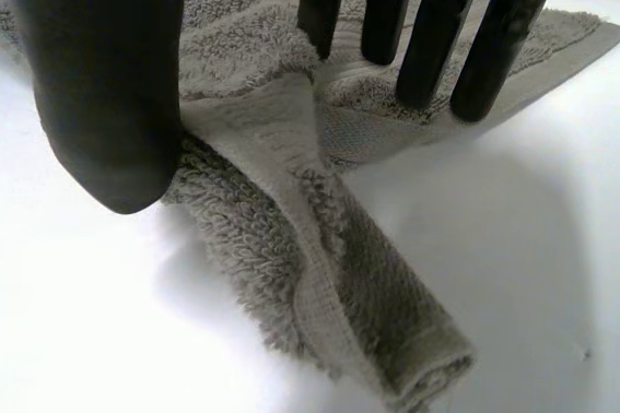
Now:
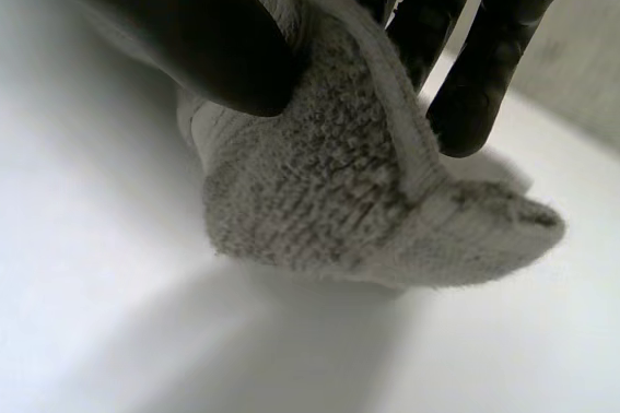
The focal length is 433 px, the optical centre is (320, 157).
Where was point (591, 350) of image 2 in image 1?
out of view
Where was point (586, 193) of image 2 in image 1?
out of view
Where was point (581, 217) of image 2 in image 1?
out of view
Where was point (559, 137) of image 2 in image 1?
out of view
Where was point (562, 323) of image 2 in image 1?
out of view
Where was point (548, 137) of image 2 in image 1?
out of view
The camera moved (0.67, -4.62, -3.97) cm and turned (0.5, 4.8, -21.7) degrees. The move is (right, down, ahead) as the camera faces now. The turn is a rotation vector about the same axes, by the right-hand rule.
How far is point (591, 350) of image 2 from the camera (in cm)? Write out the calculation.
In image 1: out of view, so can't triangulate
Estimated depth: about 23.0 cm
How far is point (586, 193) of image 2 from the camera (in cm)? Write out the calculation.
In image 1: out of view, so can't triangulate
Estimated depth: about 40.1 cm
